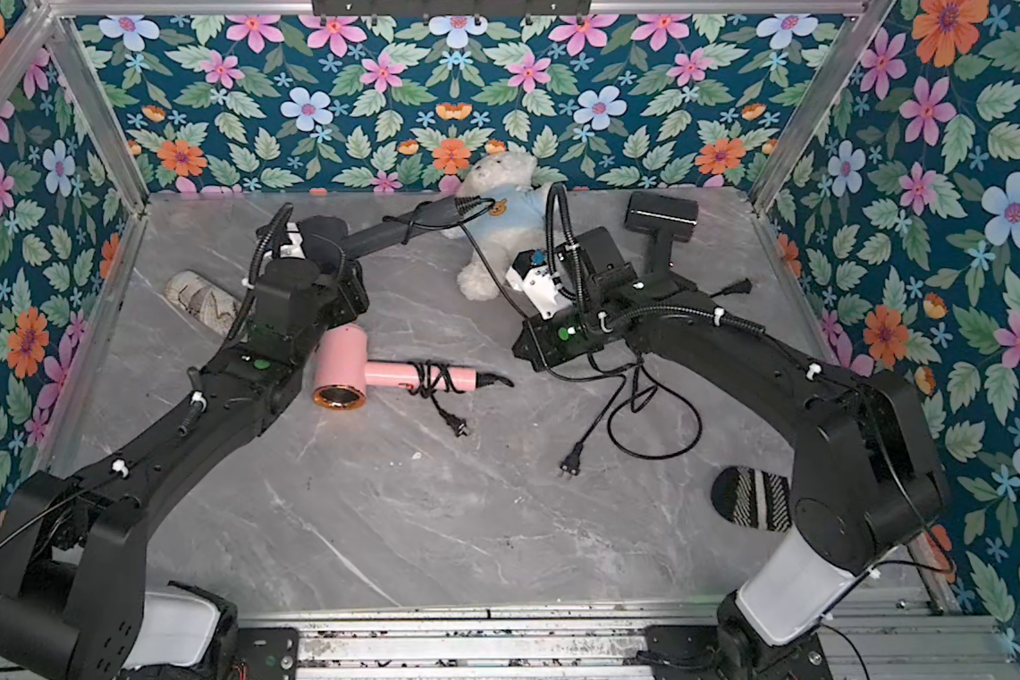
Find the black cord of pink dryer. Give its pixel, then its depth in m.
(434, 376), 0.939 m
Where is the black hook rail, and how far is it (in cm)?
(476, 6), 94.0 cm
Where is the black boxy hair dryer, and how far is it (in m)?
(669, 219), 1.122 m
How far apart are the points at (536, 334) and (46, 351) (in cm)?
74.0
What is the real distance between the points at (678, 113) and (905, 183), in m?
0.35
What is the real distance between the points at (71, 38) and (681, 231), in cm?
102.6
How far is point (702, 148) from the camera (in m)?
1.19
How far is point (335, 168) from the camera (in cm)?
122.0
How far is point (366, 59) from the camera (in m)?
1.05
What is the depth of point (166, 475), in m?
0.49
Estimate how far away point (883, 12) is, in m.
0.95
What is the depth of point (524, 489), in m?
0.88
